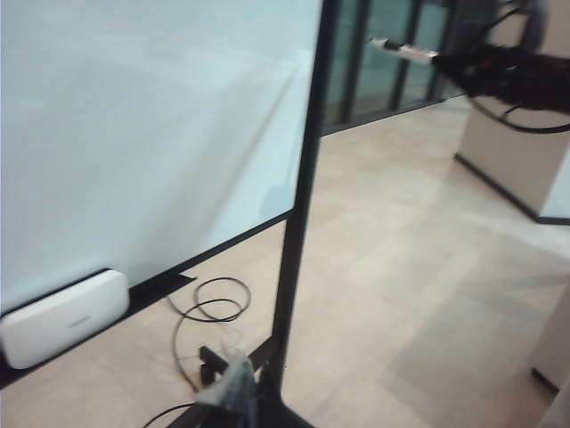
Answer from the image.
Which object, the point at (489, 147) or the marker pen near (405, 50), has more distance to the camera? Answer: The point at (489, 147).
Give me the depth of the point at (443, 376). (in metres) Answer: 1.31 meters.
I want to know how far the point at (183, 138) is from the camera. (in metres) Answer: 0.49 meters.
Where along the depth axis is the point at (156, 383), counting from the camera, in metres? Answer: 1.17 meters.
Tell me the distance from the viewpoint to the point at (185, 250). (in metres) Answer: 0.57 meters.
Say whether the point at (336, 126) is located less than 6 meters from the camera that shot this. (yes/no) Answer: Yes.
